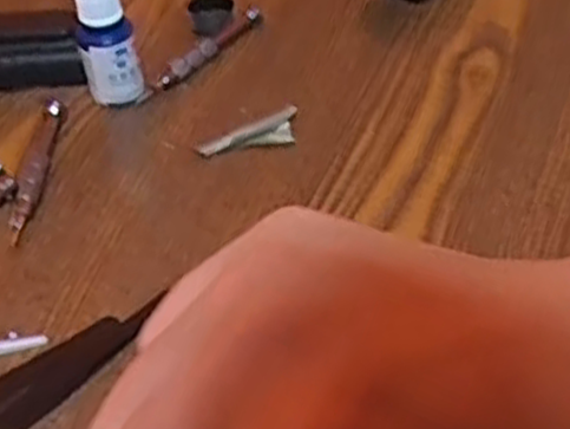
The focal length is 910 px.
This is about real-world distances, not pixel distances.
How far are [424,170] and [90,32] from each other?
189 millimetres

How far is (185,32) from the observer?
0.563 meters

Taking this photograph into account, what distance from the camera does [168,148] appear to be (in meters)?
0.483

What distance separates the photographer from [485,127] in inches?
18.84

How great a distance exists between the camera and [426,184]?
45.1cm

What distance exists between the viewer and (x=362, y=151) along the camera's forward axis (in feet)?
1.544

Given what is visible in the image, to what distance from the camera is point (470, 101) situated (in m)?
0.499

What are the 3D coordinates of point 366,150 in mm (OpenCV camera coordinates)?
(42, -33, 471)

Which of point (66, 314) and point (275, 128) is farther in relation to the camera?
point (275, 128)

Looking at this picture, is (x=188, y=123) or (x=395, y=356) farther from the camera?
(x=188, y=123)

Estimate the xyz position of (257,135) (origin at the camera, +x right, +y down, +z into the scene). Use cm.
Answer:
(-1.4, -4.1, 47.8)

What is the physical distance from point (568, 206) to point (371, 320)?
11.64 inches

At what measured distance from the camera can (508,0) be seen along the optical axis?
55.9 centimetres

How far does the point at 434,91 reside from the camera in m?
0.507

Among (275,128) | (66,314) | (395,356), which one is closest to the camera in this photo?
(395,356)

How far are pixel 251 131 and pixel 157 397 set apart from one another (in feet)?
1.037

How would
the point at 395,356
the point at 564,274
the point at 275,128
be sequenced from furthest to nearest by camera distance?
the point at 275,128 → the point at 564,274 → the point at 395,356

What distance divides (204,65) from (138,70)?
0.043 meters

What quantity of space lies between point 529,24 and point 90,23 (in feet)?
0.817

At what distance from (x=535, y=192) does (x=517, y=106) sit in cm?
6.9

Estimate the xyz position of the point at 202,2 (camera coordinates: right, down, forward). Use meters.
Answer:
(-0.050, -0.129, 0.568)

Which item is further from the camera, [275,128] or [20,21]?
[20,21]

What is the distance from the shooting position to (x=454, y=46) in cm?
53.1
